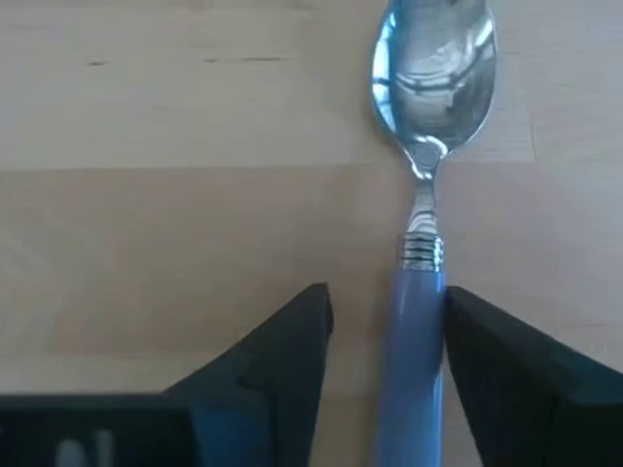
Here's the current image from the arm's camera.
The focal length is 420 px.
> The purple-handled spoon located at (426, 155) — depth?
Around 10.8cm
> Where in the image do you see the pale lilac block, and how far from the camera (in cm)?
Not in view
